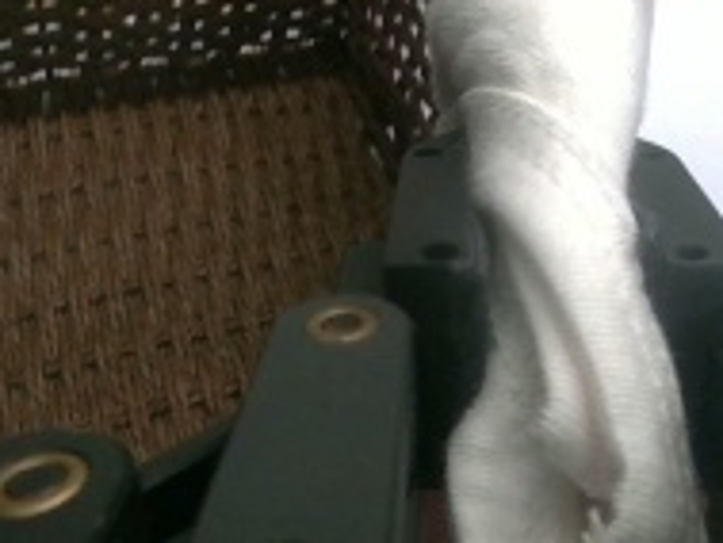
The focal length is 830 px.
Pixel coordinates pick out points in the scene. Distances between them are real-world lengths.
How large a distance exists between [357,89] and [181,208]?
0.103 meters

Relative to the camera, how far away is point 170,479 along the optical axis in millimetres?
78

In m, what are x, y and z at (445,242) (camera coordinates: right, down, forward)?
(0.009, -0.003, 0.090)

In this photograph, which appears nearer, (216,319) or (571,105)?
(571,105)

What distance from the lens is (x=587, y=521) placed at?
81 millimetres

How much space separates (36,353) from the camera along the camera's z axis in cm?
29.0

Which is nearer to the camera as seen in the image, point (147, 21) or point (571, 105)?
point (571, 105)

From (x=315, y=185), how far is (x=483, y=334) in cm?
26.7

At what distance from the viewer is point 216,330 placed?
0.301m

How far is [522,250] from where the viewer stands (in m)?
0.089

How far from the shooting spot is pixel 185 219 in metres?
0.331

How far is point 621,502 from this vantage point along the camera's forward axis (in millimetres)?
76

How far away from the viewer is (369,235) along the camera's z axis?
33.6 centimetres

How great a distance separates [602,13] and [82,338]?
0.234 meters

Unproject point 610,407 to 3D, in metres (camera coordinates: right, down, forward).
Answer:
(0.024, 0.013, 0.079)

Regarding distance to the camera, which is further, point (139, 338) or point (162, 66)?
point (162, 66)

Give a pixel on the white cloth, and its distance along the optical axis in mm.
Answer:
(552,300), 86 mm

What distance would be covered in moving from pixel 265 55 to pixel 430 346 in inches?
12.97
